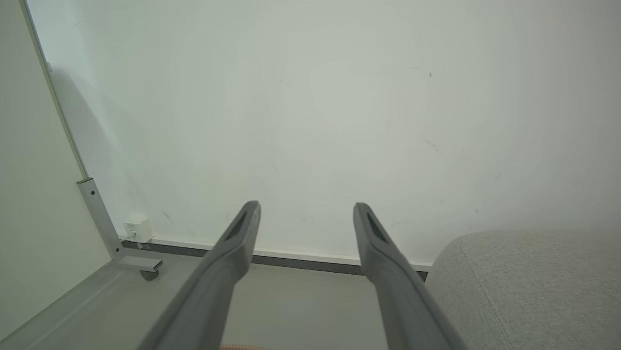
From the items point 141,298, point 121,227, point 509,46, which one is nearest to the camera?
point 509,46

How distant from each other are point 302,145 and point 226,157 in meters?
0.256

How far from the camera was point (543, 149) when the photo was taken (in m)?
0.529

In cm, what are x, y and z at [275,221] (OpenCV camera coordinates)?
(-11.1, 9.7, 80.9)

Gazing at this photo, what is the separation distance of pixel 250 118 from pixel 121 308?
73.8cm

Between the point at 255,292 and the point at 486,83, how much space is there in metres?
0.851

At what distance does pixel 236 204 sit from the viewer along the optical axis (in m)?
0.815

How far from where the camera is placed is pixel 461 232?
2.178 feet

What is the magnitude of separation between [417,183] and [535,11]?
422mm

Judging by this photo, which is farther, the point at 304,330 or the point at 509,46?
the point at 304,330

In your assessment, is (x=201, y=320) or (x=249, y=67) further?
(x=249, y=67)

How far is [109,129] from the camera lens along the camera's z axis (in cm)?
82.0

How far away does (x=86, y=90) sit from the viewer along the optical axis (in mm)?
773

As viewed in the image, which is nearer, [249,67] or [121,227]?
[249,67]

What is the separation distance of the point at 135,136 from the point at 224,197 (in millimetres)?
369

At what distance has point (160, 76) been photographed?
68.9 cm

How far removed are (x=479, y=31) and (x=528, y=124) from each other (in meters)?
0.233

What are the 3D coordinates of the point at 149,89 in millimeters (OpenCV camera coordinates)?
(-487, -317, 716)

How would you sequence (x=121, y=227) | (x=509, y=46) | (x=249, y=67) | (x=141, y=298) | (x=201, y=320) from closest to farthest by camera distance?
(x=201, y=320) < (x=509, y=46) < (x=249, y=67) < (x=141, y=298) < (x=121, y=227)

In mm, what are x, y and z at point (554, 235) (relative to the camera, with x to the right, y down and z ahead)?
(392, 66, 357)

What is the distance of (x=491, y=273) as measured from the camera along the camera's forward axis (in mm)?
324

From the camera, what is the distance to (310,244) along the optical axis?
2.667ft

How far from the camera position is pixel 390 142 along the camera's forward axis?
2.006ft
